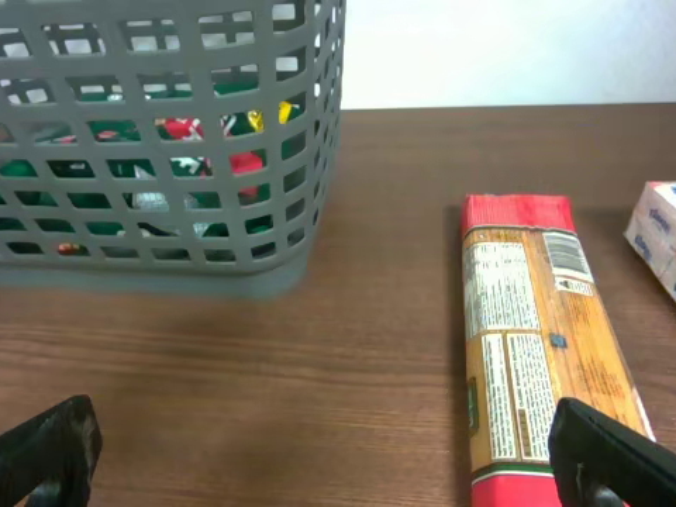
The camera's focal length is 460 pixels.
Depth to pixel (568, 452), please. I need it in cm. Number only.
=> 9.0
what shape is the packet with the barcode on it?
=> a long, flat rectangle
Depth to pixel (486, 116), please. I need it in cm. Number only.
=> 56.2
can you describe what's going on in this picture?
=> a grey plastic basket with colourful items inside sits on a dark brown wooden table. to the right there's a long packet with red ends and printed labels, plus part of a small white box at the edge. two black gripper fingers poke in from the bottom corners.
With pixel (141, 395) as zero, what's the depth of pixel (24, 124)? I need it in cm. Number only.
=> -4.9
